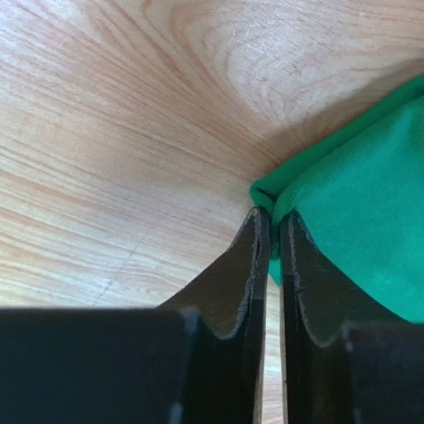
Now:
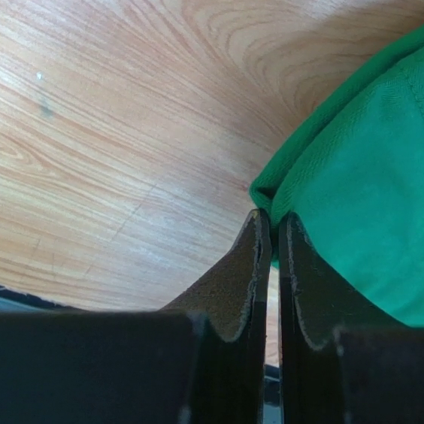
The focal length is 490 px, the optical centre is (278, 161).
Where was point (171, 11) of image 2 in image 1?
[156, 27]
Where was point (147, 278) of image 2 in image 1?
hidden
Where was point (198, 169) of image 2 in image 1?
[189, 224]
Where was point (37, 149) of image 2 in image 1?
out of view
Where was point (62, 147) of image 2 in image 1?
[10, 215]
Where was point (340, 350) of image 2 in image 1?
on the gripper
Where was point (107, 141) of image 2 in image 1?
[73, 201]
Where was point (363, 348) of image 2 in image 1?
on the gripper
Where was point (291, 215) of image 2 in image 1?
on the gripper
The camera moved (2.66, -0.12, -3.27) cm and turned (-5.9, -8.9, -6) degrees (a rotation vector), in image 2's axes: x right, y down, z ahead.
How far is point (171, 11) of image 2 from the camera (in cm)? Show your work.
Match in image 1: (156, 27)
Lens distortion: small
Without the rotation = (156, 27) rotated by (5.9, 8.9, 6) degrees = (249, -33)
Shift in x = 249 - 171 = 78 px
Pixels from centre = 249 - 278 = -29 px
Depth = (focal length · move right - pixels from centre · move ahead) / shift = (490 · 2.66 - (-29) · (-3.27)) / 78 = (1303.4 - 94.83) / 78 = 1208.57 / 78 = 15.5 cm
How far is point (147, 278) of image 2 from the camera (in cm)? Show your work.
Match in image 1: hidden, so can't triangulate
Estimated depth ≈ 23.5 cm
